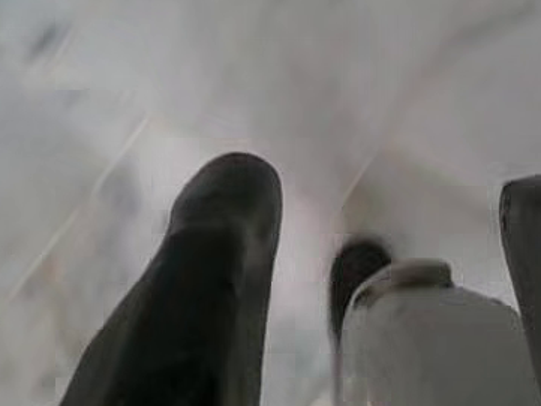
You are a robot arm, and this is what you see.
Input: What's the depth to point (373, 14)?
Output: 591 millimeters
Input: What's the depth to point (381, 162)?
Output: 613 millimeters
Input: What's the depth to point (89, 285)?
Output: 661 millimeters
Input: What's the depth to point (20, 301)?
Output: 669 millimeters
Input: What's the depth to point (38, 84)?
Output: 630 millimeters
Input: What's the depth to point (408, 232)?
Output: 621 millimeters
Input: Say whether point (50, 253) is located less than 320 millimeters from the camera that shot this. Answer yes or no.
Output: no
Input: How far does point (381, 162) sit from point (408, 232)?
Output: 79 millimeters
